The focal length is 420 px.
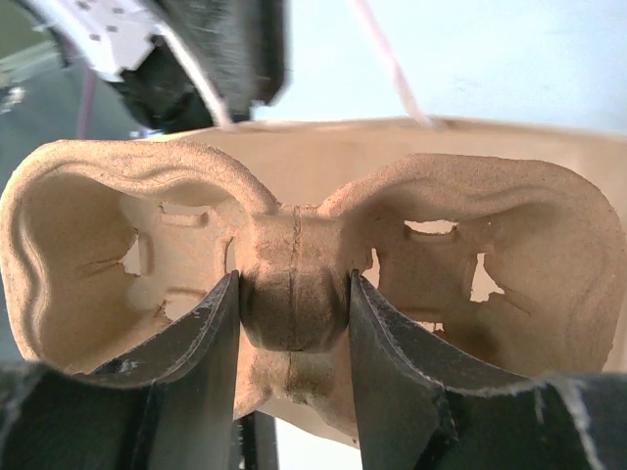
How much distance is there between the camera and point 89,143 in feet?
0.43

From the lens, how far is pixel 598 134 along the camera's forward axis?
0.42 m

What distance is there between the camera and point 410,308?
7.00 inches

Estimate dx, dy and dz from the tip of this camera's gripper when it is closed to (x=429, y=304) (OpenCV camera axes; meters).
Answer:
(0.054, 0.012, 0.027)

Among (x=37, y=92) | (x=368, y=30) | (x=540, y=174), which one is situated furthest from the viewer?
(x=37, y=92)

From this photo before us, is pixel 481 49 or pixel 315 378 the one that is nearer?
pixel 315 378

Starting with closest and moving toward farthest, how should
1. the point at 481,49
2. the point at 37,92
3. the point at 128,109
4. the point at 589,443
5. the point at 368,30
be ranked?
1. the point at 589,443
2. the point at 128,109
3. the point at 481,49
4. the point at 368,30
5. the point at 37,92

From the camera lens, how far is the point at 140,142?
131 millimetres

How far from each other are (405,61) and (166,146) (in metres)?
0.46

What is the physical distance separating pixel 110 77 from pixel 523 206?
1.368 feet

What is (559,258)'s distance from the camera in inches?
5.69

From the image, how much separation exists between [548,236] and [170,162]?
0.418 feet

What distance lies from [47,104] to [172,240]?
2.248 feet

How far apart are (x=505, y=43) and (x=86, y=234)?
50.3cm

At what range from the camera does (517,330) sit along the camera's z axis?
161 millimetres

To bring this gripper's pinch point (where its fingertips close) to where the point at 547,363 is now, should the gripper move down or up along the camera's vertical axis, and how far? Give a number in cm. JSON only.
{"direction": "down", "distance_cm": 2.9}

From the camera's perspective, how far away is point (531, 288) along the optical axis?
0.509ft

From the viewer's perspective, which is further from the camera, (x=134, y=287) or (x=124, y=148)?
(x=134, y=287)

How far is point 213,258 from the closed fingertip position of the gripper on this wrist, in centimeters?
4.7

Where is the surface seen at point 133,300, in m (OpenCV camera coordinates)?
(-0.080, 0.029, 0.186)

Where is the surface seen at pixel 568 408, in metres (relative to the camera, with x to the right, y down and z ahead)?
(0.019, 0.013, 0.032)

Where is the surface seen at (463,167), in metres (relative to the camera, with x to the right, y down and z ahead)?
(0.046, -0.021, 0.130)

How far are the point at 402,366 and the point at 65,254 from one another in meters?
0.14

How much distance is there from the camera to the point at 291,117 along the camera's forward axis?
538 mm

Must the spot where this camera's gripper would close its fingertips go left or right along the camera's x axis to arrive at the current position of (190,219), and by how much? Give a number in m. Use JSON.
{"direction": "left", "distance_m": 0.044}

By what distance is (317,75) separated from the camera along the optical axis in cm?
55.2

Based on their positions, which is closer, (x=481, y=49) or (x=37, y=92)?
(x=481, y=49)
